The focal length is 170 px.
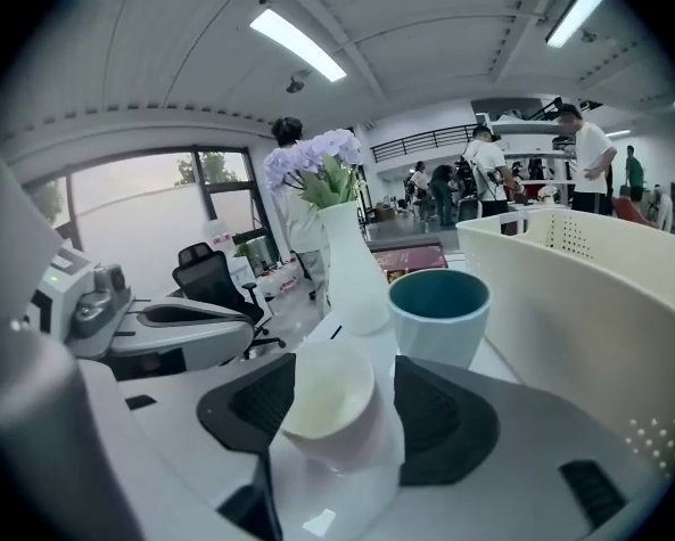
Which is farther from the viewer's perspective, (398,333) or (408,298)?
(408,298)

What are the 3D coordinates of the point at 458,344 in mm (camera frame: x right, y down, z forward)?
(77, 48, 91)

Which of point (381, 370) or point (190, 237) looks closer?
point (381, 370)

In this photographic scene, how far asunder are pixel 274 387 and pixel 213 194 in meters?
2.926

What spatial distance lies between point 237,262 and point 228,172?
1.673 m

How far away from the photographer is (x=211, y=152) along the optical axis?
1.956 metres

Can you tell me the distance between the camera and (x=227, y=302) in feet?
4.772

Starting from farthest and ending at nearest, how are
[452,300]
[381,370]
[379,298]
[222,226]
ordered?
[222,226] > [379,298] > [381,370] > [452,300]

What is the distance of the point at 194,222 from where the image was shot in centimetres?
186.9

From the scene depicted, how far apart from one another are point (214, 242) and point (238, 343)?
1.940m

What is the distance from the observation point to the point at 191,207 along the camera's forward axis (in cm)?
182.9

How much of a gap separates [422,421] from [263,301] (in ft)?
7.144

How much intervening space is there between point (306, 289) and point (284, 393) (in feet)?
8.510

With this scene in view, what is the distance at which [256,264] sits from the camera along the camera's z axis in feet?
9.058

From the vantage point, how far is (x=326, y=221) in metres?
0.231

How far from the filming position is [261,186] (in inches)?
104.33

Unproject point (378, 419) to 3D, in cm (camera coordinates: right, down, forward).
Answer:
(4.0, 15.2, 13.8)

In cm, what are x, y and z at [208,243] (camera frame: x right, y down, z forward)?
(-136.0, -29.3, 158.2)

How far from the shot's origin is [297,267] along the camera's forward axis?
107.34 inches

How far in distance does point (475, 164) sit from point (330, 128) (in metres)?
2.908

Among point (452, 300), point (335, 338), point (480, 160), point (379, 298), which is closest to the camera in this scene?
point (452, 300)

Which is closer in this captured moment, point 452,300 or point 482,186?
point 452,300

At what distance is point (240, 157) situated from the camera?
2.423 meters
